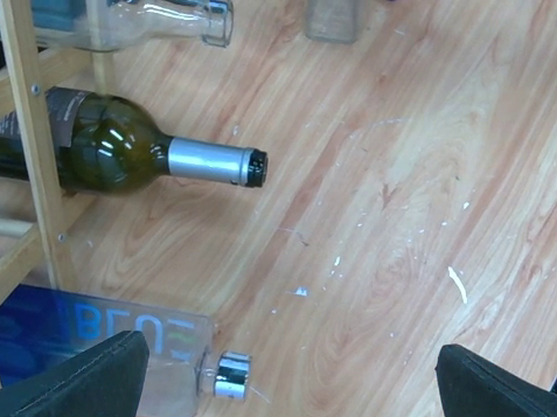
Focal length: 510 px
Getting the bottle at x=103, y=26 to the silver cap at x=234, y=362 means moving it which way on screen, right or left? right
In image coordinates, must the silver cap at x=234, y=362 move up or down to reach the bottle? up
